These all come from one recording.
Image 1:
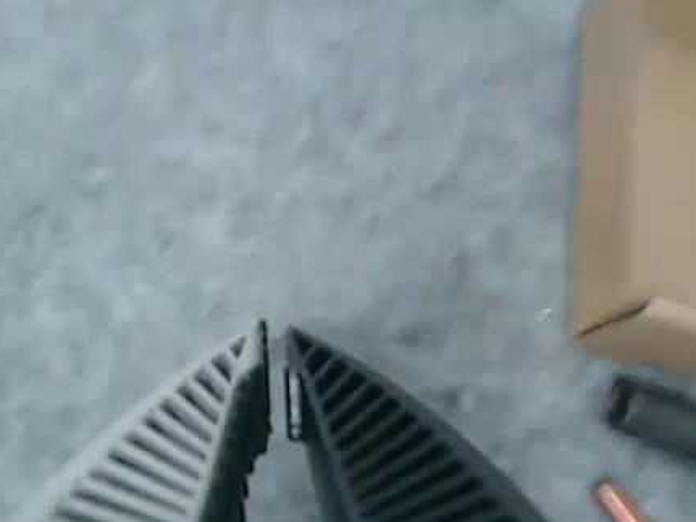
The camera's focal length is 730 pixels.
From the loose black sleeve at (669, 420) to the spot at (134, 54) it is 20.2 centimeters.
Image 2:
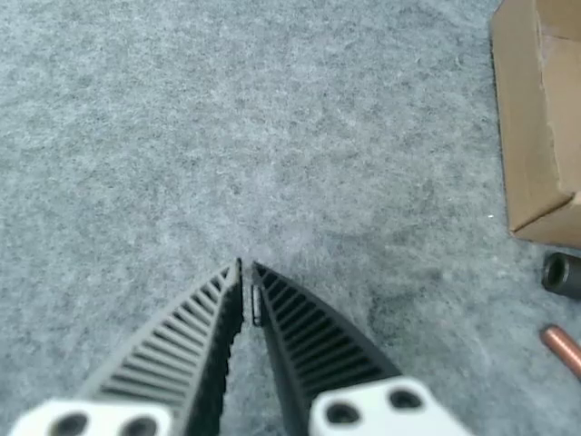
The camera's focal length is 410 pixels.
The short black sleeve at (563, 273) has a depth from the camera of 17.1 centimeters.
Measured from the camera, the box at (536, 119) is 18.4 centimeters away.
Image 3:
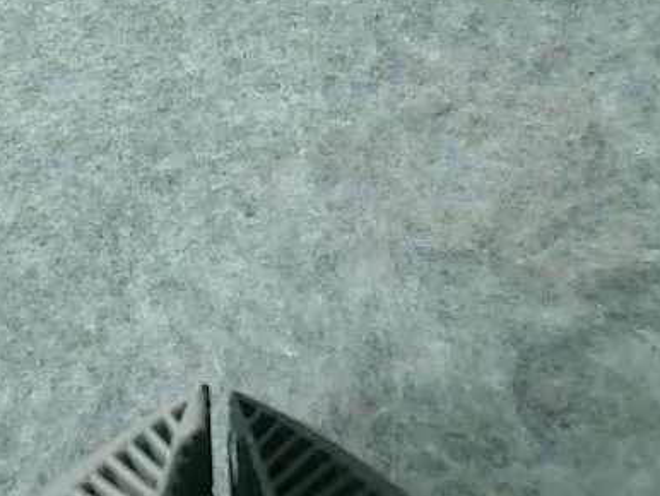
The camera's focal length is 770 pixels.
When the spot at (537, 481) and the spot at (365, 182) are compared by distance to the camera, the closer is the spot at (537, 481).
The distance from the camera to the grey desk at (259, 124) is 21.8 centimeters.
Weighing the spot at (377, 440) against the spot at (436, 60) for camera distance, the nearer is the spot at (377, 440).
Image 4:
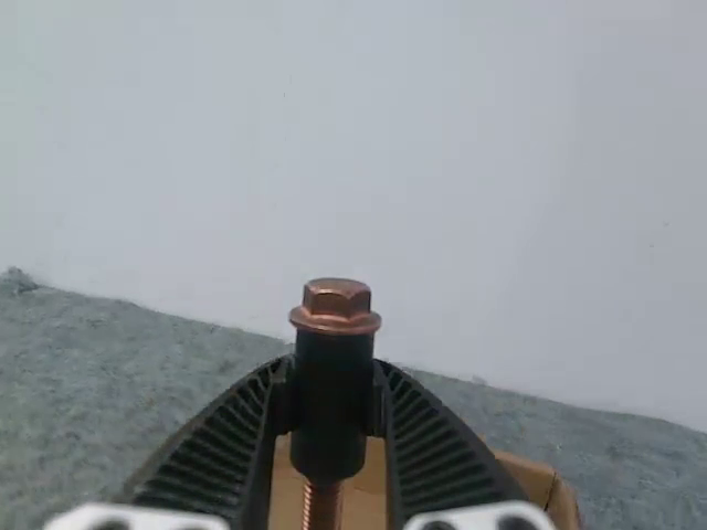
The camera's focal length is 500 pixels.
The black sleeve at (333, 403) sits 11.4 centimeters from the camera.
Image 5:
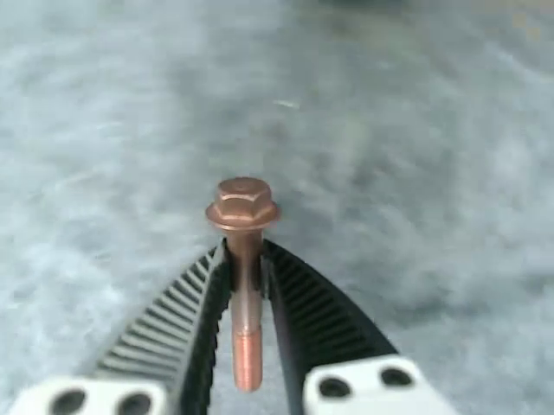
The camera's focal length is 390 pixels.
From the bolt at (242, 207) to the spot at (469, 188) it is 7.5 centimeters.
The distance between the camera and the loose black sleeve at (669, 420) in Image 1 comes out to 21.1 centimeters.
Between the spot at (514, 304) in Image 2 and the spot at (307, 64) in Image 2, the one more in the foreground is the spot at (514, 304) in Image 2.
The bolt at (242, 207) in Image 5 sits 10.7 centimeters from the camera.
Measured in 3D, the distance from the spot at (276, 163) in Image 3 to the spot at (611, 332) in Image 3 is 9.5 centimeters.
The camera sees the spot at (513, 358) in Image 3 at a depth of 18.0 centimeters.
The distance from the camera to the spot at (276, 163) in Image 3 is 21.1 centimeters.
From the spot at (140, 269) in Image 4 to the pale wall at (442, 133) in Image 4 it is 27.0 centimeters.
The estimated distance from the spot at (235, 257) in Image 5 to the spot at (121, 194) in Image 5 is 4.3 centimeters.
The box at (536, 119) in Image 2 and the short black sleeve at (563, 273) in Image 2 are 6.9 centimeters apart.
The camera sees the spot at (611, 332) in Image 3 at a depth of 18.1 centimeters.
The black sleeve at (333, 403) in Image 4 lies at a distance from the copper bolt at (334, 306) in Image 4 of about 2.3 centimeters.
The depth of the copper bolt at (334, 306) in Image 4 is 11.2 centimeters.
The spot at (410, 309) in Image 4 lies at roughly 38.0 centimeters from the camera.
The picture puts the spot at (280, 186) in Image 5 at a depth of 12.4 centimeters.
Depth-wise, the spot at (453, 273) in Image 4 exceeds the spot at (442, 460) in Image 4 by 28.0 centimeters.
